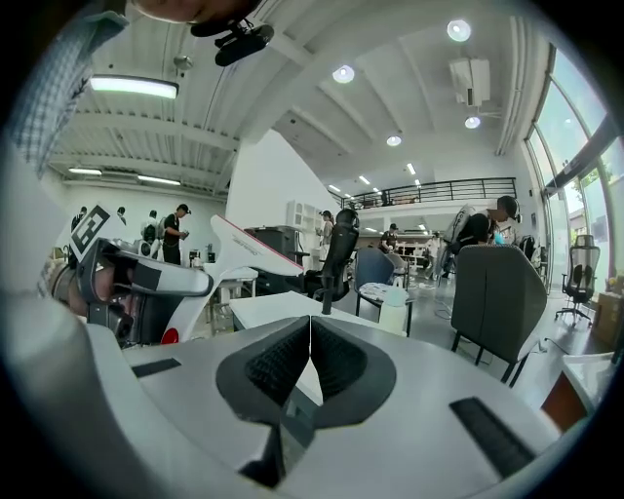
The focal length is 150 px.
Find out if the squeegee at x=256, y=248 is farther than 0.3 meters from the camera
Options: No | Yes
No
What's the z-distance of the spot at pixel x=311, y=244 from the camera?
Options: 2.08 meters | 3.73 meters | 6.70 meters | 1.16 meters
3.73 meters
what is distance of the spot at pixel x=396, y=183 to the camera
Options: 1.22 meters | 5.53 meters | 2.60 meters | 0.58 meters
5.53 meters
